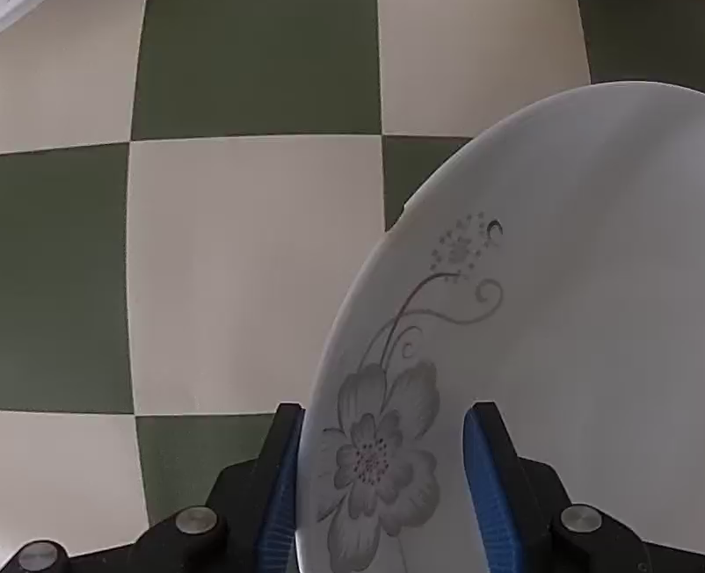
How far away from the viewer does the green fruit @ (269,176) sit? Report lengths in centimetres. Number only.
not in view
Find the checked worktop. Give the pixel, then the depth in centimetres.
(249,278), 16.0 cm
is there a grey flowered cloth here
no
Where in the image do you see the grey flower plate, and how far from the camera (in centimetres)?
(607,313), 16.2 cm
